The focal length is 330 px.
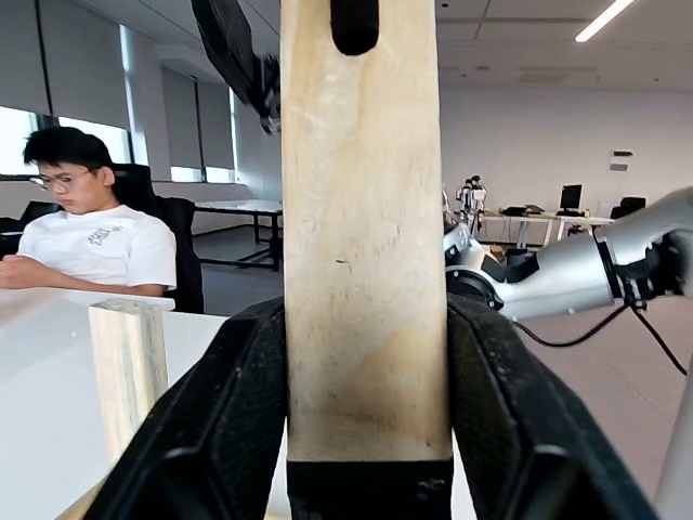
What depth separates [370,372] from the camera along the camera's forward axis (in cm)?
7.5

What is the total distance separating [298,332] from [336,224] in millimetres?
27

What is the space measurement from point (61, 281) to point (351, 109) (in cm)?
115.6

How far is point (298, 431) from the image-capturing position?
0.079 meters

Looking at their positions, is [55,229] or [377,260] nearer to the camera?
[377,260]

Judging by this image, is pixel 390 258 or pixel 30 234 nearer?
pixel 390 258

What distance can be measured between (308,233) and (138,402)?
186 millimetres

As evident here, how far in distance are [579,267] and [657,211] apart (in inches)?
2.81

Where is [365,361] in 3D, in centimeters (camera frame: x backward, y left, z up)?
(-7.5, -0.2, -1.8)

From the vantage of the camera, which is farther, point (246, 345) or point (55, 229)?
point (55, 229)

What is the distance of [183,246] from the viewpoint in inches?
47.33

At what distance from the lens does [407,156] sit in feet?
0.248

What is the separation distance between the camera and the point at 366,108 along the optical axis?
0.246 ft

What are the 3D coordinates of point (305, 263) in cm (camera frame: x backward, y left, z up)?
(-7.7, 1.2, 0.4)

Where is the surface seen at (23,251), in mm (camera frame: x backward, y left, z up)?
(-1010, 1036, 91)

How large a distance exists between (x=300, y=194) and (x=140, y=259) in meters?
1.165

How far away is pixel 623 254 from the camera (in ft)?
0.883

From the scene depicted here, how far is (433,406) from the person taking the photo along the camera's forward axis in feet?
0.245

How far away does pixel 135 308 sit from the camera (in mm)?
194

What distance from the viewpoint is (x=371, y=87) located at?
0.075 meters
